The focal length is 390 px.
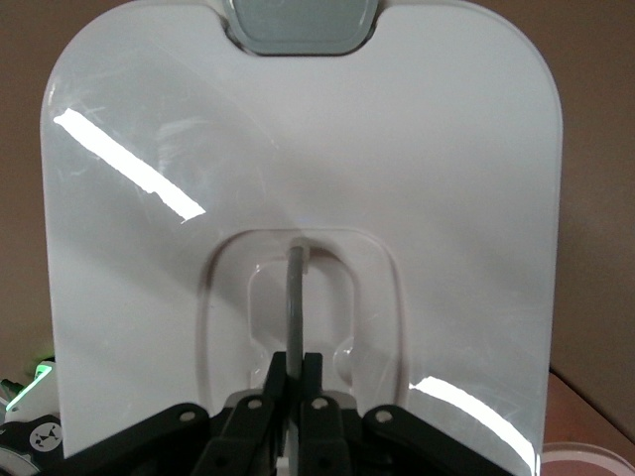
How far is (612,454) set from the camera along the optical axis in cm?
32.2

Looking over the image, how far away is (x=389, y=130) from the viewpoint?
0.167 m

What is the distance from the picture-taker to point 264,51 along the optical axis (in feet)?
0.523

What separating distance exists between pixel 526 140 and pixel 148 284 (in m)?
0.179

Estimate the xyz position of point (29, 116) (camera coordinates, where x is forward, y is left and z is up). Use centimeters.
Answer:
(44.3, 33.9, 14.6)

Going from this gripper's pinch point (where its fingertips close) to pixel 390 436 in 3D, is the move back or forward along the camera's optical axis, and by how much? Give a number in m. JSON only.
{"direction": "back", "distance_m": 0.063}

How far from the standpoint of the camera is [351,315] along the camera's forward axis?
179 millimetres

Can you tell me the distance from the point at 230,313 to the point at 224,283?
15 millimetres

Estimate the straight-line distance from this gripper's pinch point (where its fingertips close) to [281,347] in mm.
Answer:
22

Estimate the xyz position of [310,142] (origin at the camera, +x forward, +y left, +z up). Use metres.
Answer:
(0.166, 0.005, 0.043)

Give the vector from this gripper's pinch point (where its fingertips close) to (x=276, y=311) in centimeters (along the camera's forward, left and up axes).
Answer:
(1.3, 1.0, 3.0)

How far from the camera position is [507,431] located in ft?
0.607

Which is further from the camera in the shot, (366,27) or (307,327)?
(307,327)

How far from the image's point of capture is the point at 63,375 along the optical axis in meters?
0.175

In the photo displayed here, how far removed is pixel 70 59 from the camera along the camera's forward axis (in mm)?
160

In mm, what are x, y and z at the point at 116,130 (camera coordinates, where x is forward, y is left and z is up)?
(164, 88, 48)

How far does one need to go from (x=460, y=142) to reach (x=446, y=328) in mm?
84

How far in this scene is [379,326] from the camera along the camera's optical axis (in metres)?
0.178

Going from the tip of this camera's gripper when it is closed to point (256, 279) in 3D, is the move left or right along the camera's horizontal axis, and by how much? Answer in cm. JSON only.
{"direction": "left", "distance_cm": 1.9}

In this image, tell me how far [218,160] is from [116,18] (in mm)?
71

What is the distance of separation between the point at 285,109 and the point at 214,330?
4.12 inches

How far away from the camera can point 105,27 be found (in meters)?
0.160

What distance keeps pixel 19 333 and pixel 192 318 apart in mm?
594
